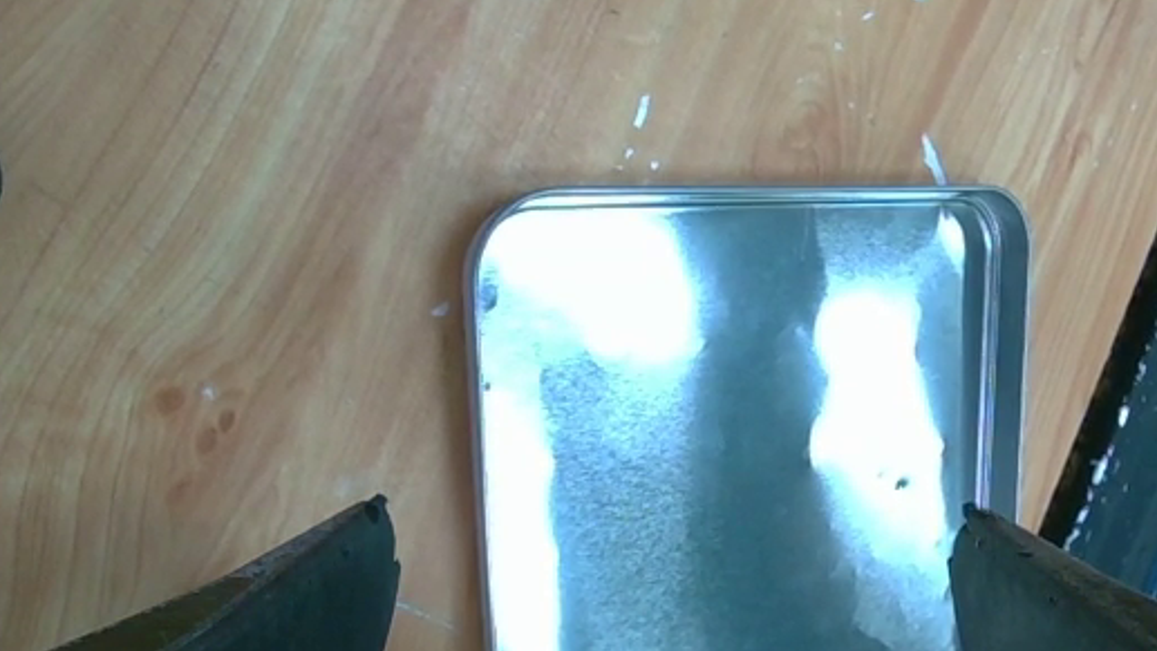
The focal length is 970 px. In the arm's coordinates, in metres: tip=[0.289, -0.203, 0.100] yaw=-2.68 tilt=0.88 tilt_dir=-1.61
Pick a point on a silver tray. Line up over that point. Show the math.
Silver tray: pixel (746, 354)
Where the gripper would land: (481, 435)
Offset right in the picture ≈ 0.078 m
Offset up in the picture ≈ 0.015 m
Picture right, in the arm's axes = (cos(yaw), sin(yaw)) = (cos(-2.68), sin(-2.68)) = (-0.895, -0.445)
Picture up, in the arm's axes = (-sin(yaw), cos(yaw)) = (0.445, -0.895)
Move = offset right × picture right + offset up × picture up = 0.078 × (-0.895, -0.445) + 0.015 × (0.445, -0.895) = (-0.063, -0.048) m
Target = tip + move = (0.289, -0.203) + (-0.063, -0.048) = (0.226, -0.251) m
Distance to move = √((-0.063)² + (-0.048)²) = 0.079 m
Lined up already (within 0.02 m)? 0.079 ≥ 0.02, so no
